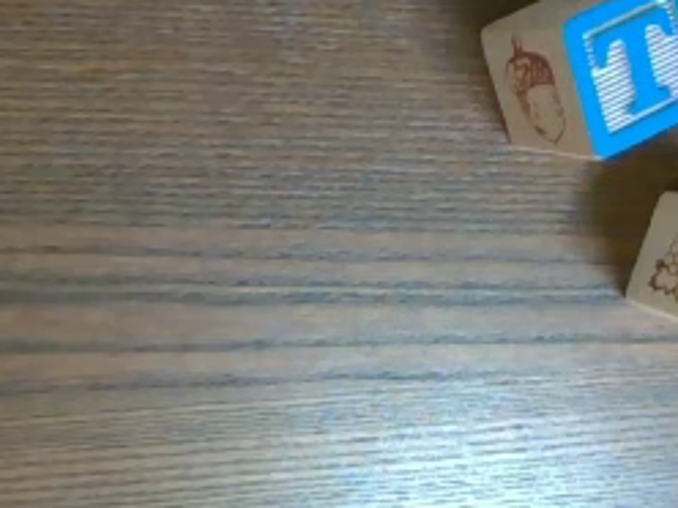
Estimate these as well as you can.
Q: Quick one: depth of the spot at [6, 9]? Answer in a sentence.
A: The spot at [6, 9] is at a depth of 17 centimetres.
Q: Quick one: depth of the spot at [228, 473]? Answer in a sentence.
A: The spot at [228, 473] is at a depth of 21 centimetres.
Q: Quick one: depth of the spot at [446, 102]? Answer in a sentence.
A: The spot at [446, 102] is at a depth of 21 centimetres.
Q: Quick one: depth of the spot at [564, 405]? Answer in a sentence.
A: The spot at [564, 405] is at a depth of 24 centimetres.
Q: Quick one: depth of the spot at [334, 34]? Answer in a sentence.
A: The spot at [334, 34] is at a depth of 20 centimetres.
